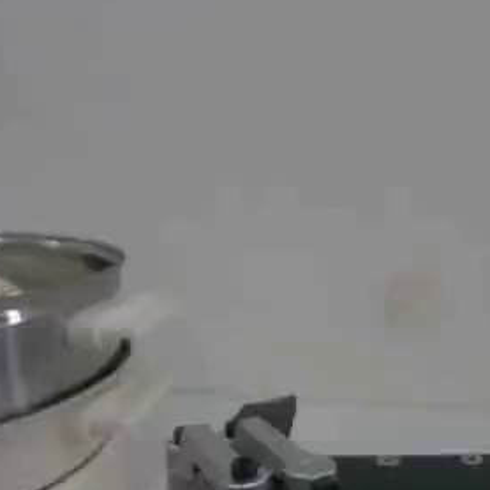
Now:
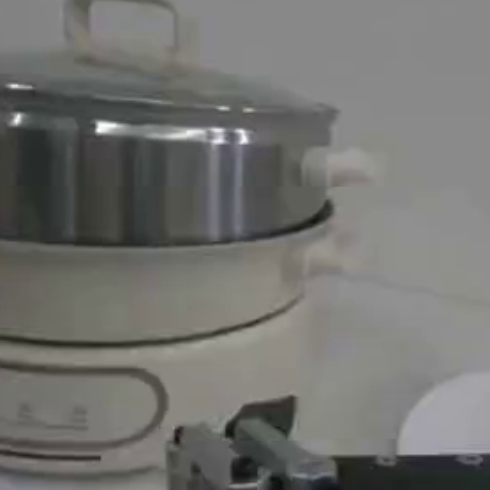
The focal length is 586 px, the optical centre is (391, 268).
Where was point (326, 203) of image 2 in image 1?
[123, 345]
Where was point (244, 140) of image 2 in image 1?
[14, 320]
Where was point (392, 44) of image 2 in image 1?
[217, 161]
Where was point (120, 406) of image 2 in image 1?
out of view
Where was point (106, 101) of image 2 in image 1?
out of view
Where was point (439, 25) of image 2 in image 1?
[259, 140]
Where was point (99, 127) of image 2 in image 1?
out of view
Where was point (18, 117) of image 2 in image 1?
out of view
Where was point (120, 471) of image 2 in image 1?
out of view
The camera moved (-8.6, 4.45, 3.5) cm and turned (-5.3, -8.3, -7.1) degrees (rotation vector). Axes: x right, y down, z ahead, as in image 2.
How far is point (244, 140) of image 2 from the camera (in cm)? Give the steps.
Match in image 1: (14, 320)
Lens distortion: too large to triangulate
Depth ≈ 31.8 cm
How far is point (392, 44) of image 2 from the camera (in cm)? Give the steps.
Match in image 1: (217, 161)
Lens distortion: small
Without the rotation = (217, 161) rotated by (5.3, 8.3, 7.1) degrees = (321, 93)
Parallax in x = 321 - 392 = -71 px
Pixels from centre = 321 - 391 = -70 px
Depth = (focal length × move right - pixels from centre × move ahead) / parallax = (586 × (-8.6) - (-70) × 3.5) / (-71) = (-5039.6 - (-245)) / (-71) = -4794.6 / (-71) = 67.5 cm
